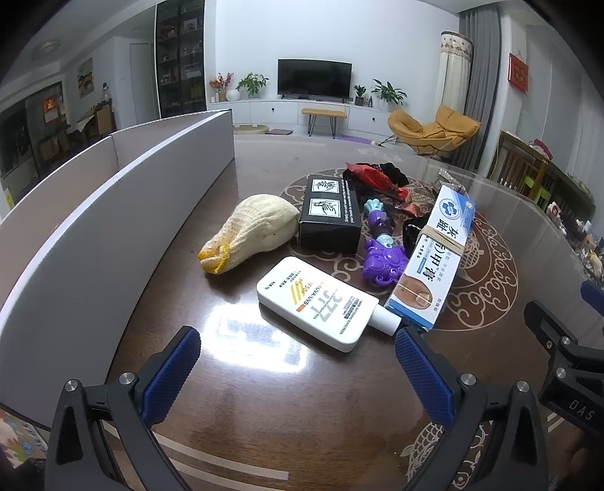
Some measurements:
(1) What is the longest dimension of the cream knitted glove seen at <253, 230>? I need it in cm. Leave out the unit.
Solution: 9.9
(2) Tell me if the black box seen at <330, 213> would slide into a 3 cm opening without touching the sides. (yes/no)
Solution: no
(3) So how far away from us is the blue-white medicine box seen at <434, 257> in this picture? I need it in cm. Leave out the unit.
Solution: 16.8
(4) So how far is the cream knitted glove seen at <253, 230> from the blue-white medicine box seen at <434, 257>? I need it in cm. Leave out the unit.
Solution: 15.5
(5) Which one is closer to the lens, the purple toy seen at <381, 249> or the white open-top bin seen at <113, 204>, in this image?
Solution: white open-top bin
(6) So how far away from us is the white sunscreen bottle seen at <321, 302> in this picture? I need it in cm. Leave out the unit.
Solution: 16.9
